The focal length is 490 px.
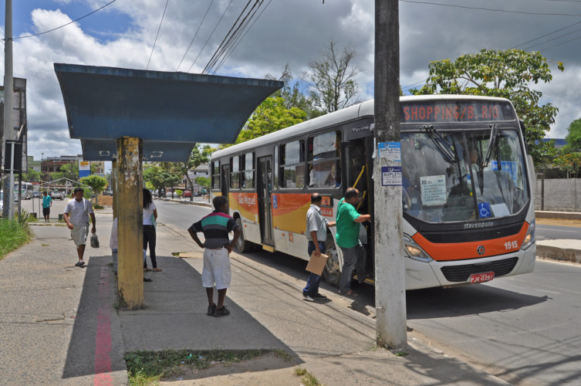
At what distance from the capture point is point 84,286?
810cm

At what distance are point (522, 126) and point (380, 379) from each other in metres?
5.04

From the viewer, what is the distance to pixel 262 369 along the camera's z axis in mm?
4555

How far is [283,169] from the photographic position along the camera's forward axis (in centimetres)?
1041

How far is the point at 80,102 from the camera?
673 cm

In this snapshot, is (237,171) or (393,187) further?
(237,171)

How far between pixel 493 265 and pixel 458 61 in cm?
880

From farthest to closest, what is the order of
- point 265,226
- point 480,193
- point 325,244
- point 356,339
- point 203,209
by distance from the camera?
point 203,209 → point 265,226 → point 325,244 → point 480,193 → point 356,339

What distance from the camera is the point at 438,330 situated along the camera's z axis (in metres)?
6.16

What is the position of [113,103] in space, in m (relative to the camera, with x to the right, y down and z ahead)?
(-2.42, -1.22, 6.71)

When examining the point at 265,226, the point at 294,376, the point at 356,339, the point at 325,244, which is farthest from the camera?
the point at 265,226

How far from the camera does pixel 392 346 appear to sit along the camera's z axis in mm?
5125

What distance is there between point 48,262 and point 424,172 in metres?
8.15

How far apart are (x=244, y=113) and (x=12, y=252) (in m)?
7.71

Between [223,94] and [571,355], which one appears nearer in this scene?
[571,355]

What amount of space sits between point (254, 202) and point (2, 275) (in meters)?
5.53

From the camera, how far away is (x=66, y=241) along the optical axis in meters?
14.9

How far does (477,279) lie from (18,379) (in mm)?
5479

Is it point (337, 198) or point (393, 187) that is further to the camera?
point (337, 198)

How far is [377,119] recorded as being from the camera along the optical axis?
5191 millimetres

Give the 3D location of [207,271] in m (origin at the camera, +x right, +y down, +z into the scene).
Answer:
(-1.05, 0.99, 6.25)

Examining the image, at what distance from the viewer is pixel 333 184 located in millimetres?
8234

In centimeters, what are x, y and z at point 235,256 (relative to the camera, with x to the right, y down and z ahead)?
(-143, 167, 1291)
